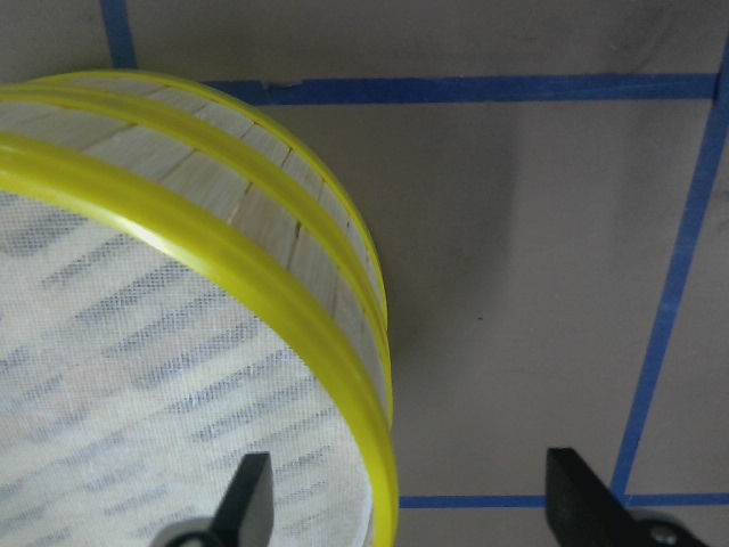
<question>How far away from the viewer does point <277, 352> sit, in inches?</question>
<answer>6.4</answer>
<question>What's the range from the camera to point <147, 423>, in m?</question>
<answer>0.177</answer>
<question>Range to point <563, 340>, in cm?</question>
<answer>26.4</answer>
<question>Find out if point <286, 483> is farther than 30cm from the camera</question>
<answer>nope</answer>
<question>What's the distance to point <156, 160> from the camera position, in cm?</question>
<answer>12.4</answer>
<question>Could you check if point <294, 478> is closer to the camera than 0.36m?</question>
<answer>yep</answer>
